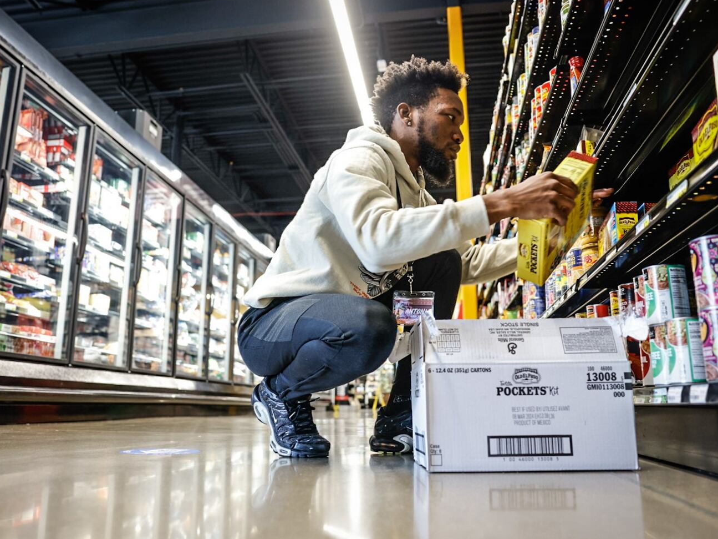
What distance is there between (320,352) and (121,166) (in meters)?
4.59

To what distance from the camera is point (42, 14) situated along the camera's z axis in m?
7.23

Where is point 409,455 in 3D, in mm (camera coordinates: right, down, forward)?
(180, 663, 2141)

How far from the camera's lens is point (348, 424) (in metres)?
5.34

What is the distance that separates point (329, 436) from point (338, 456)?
1.34m

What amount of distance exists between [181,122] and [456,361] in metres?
9.33

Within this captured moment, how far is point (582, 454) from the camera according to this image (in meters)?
1.59

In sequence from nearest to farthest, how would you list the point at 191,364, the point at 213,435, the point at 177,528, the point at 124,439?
the point at 177,528 < the point at 124,439 < the point at 213,435 < the point at 191,364

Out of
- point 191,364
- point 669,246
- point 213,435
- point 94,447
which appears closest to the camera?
point 669,246

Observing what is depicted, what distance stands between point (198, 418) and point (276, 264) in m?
4.95

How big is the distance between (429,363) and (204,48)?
789 centimetres

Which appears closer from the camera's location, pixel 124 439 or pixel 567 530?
pixel 567 530

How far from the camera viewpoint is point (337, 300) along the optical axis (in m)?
1.85

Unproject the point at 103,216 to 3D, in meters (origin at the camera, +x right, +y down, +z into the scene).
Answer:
(-2.30, -0.48, 5.31)

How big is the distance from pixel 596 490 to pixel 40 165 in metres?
4.49

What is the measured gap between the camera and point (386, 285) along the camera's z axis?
2155mm

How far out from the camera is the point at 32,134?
450 centimetres

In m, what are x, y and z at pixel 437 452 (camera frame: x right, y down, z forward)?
(0.21, 0.48, 1.58)

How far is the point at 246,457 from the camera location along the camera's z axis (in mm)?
2078

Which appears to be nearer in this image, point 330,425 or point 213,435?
point 213,435

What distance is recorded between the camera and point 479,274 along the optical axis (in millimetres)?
2474

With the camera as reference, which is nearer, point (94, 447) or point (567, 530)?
point (567, 530)

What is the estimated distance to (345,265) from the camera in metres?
2.02
